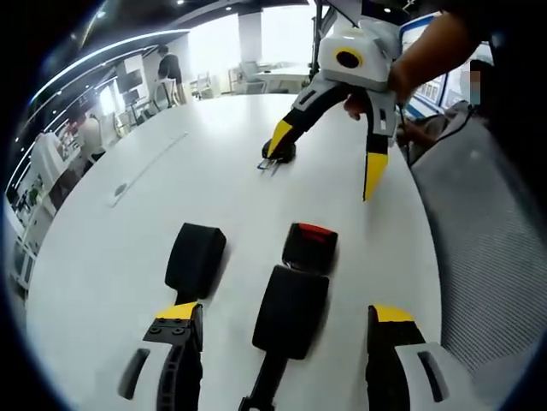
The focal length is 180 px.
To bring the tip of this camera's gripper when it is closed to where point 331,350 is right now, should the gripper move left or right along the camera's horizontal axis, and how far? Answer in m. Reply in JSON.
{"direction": "right", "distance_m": 0.040}

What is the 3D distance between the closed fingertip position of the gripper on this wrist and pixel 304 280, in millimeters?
29

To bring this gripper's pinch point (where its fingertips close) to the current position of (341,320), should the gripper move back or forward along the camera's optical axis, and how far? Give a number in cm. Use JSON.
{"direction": "forward", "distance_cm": 2.7}

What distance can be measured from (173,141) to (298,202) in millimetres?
407

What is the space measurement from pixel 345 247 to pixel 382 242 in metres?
0.05

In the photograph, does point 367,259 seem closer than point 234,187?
Yes

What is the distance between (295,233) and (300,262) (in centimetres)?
2.9

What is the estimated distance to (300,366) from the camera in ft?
0.39

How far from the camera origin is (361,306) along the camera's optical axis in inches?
5.89

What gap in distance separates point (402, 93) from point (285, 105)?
1.493ft

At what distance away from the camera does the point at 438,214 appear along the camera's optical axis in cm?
20.9

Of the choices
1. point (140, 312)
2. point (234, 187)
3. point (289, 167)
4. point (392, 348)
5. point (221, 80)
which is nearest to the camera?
point (392, 348)

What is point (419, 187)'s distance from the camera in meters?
0.26

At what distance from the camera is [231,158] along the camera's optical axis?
311 millimetres

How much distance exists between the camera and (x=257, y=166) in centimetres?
28.7

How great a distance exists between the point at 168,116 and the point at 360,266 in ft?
3.05

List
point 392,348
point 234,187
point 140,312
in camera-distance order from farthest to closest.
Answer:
point 234,187 → point 140,312 → point 392,348

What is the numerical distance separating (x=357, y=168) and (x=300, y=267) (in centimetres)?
21.2

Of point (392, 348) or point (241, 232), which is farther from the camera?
point (241, 232)

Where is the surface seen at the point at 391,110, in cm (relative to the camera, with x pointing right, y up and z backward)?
(11.7, 11.8, -14.4)

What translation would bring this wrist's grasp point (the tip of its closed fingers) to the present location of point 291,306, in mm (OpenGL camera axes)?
(3, -8, -12)

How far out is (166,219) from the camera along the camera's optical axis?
0.735 feet

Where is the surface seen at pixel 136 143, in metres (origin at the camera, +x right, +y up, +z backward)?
(-0.534, 0.278, -0.458)

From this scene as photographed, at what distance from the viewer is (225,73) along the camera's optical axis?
3071 mm

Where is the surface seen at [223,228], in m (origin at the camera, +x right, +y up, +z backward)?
(-0.072, -0.011, -0.213)

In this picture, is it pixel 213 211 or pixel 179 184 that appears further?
pixel 179 184

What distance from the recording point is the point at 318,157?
0.30 metres
